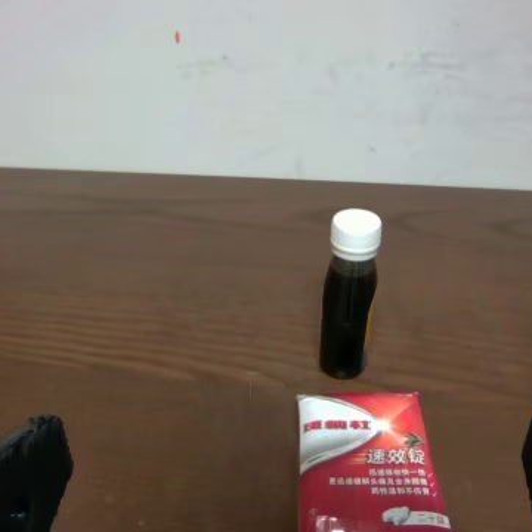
Which has less clearance from the photo's bottom edge, the red packet at (371, 458) or the white cap at (355, 232)?
1) the red packet 2) the white cap
1)
Suppose the picture were reflected as in a mirror. Where would the gripper sit relative to the red packet at (371, 458), left or right?
1) right 2) left
1)
